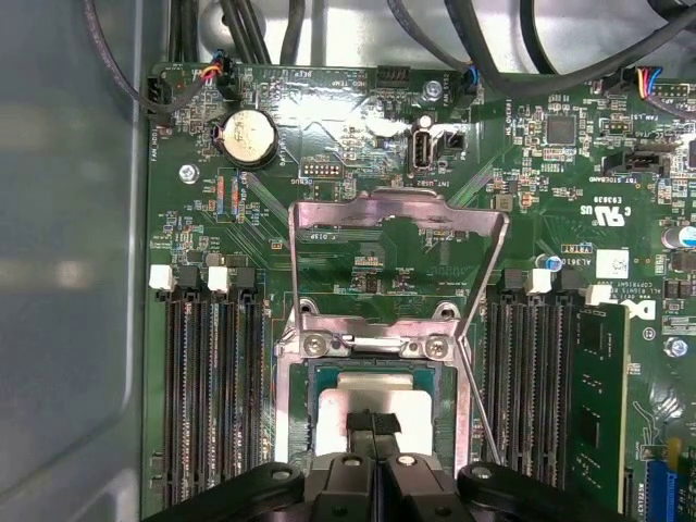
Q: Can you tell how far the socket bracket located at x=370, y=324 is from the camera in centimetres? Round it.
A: 17 centimeters
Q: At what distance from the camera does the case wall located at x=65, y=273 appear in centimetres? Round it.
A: 12 centimeters
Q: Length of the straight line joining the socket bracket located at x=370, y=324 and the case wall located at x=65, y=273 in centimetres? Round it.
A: 10 centimeters
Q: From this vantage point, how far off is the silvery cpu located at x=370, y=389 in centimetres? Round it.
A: 16 centimeters
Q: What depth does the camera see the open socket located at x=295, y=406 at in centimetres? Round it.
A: 17 centimeters
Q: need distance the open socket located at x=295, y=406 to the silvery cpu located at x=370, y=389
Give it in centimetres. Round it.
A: 3 centimeters
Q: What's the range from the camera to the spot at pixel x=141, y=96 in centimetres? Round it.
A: 15 centimeters
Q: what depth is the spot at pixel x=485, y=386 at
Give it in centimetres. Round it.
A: 17 centimeters
